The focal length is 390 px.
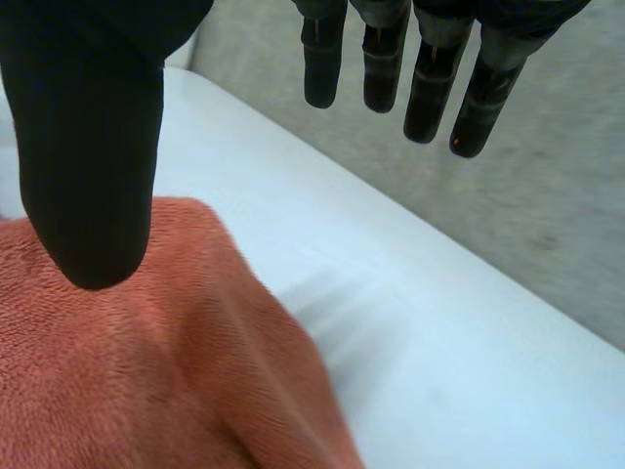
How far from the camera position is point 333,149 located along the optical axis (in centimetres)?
70.5

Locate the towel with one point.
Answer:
[118,371]

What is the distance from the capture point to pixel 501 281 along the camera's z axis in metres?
0.526

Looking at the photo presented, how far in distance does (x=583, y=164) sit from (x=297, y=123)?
18.52 inches

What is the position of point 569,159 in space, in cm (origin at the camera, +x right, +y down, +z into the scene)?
(33.6, -9.2, 49.2)

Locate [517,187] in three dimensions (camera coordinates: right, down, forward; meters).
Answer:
(0.290, -0.062, 0.534)

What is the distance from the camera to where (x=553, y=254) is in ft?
1.704

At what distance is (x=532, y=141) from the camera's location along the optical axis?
0.513 metres

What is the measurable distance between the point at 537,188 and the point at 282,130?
44.6cm

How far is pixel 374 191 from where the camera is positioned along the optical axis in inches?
25.54

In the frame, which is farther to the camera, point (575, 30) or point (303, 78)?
point (303, 78)

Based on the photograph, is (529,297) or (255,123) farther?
(255,123)

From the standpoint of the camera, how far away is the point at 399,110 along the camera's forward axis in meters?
0.619

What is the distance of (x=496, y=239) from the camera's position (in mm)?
560

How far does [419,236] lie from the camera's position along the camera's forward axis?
549 millimetres

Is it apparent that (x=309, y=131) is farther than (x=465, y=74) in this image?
Yes

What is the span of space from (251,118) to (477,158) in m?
0.403

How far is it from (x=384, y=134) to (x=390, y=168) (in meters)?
0.057
